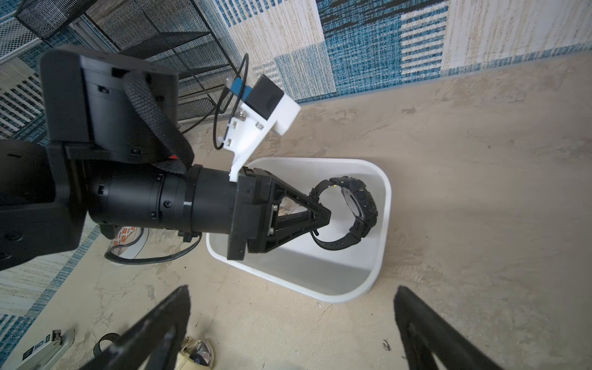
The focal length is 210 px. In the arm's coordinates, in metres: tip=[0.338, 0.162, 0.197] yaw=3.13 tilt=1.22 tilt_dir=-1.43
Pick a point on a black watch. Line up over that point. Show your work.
Black watch: pixel (359, 205)
Going straight down, the gripper lands at: (360, 347)
Error right in the picture ≈ 0.034 m
Error up in the picture ≈ 0.106 m
Picture right, in the arm's axes = (cos(yaw), sin(yaw)) = (cos(3.13), sin(3.13)) = (-1.000, 0.012)
Picture up, in the arm's axes = (-sin(yaw), cos(yaw)) = (-0.012, -1.000)
Move = error right × picture right + error up × picture up = 0.034 × (-1.000, 0.012) + 0.106 × (-0.012, -1.000) = (-0.035, -0.106) m
New position = tip + move = (0.338, 0.162) + (-0.035, -0.106) = (0.303, 0.056) m
Length of the move = √((-0.035)² + (-0.106)²) = 0.112 m
Lined up already (within 0.02 m)? 0.112 ≥ 0.02, so no
